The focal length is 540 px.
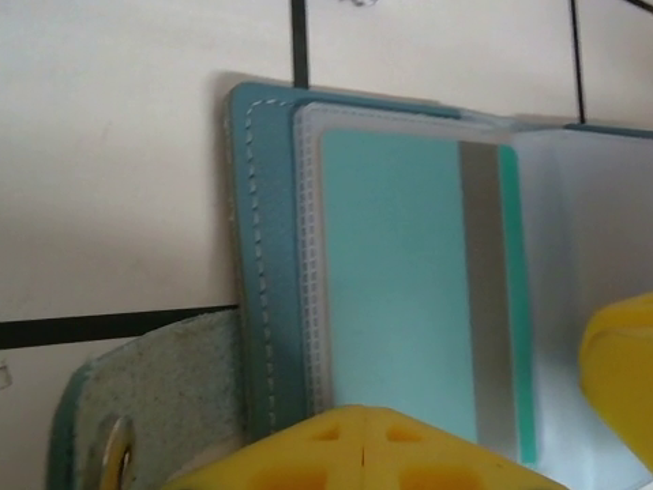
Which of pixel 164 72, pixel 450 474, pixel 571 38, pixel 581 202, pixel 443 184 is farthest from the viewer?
pixel 571 38

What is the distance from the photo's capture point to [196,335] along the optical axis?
0.306 ft

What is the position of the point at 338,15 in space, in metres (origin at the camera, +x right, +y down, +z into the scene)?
(0.003, -0.050, 0.116)

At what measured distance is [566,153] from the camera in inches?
5.46

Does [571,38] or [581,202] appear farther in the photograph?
[571,38]

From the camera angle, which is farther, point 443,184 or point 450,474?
point 443,184

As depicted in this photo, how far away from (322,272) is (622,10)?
0.158 m

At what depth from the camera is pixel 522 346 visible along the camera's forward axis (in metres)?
0.125

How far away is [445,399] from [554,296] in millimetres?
42

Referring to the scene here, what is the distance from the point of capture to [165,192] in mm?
94

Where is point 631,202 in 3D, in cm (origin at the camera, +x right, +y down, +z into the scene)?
(9.0, -1.3, 15.2)

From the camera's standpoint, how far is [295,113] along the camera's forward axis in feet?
0.332

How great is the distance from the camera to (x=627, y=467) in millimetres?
144

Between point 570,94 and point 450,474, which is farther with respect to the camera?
point 570,94

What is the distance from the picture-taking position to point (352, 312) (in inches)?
4.04

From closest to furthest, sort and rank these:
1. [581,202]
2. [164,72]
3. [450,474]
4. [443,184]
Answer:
[450,474] → [164,72] → [443,184] → [581,202]

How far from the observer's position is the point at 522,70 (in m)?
0.148

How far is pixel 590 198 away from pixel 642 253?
2.9 centimetres

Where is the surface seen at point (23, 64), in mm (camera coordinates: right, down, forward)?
(-46, -28, 84)

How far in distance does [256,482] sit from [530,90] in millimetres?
127

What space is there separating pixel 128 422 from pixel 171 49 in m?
0.063

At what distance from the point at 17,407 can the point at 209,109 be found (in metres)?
0.057

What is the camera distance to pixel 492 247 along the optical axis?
0.401ft
